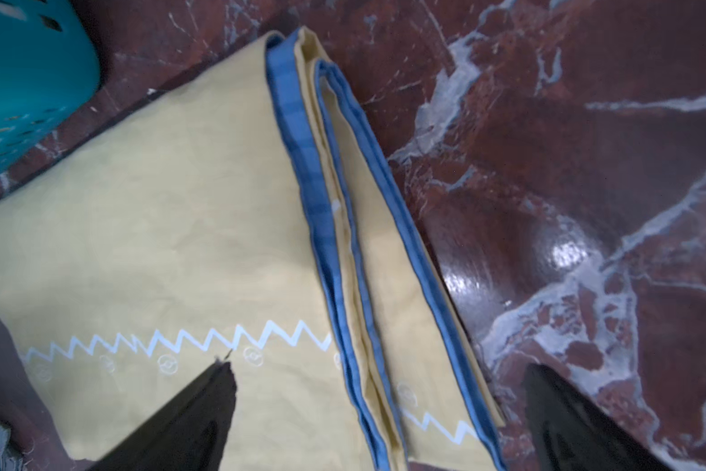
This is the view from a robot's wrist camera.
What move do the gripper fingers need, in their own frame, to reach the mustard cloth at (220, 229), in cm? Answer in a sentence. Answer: I'd say 7.0 cm left, 1.9 cm up and 5.0 cm forward.
